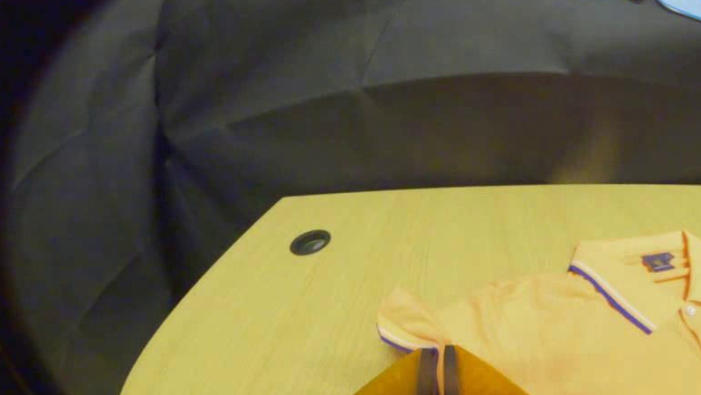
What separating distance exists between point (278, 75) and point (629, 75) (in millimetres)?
597

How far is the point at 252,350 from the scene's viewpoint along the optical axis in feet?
0.716

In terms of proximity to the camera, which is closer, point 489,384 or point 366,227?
point 489,384

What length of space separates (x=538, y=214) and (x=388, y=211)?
0.648 ft

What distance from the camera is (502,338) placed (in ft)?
0.496

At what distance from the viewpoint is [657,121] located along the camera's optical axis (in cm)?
23.7

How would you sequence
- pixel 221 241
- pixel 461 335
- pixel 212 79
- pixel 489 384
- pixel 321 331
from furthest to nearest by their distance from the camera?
pixel 221 241 > pixel 212 79 > pixel 321 331 > pixel 461 335 > pixel 489 384

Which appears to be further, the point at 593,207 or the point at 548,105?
the point at 548,105

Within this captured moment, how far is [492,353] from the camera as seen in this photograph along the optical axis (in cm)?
14.5

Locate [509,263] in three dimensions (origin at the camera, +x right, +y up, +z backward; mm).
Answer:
(148, -70, -236)

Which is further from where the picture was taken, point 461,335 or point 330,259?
point 330,259

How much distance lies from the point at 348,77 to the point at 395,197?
0.242m

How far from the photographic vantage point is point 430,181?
460 millimetres

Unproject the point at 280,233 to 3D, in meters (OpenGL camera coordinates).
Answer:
(-0.103, -0.056, -0.411)

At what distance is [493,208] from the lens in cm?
32.8

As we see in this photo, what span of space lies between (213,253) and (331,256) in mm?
653

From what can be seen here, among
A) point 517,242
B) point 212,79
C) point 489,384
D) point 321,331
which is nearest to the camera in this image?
point 489,384

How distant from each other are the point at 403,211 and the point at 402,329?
23.7 centimetres

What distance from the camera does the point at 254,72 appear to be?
20.59 inches

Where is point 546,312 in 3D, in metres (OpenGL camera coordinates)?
(0.141, -0.098, -0.162)

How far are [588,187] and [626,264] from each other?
0.646ft

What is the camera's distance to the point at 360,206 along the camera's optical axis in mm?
425

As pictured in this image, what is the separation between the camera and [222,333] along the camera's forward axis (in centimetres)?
24.5
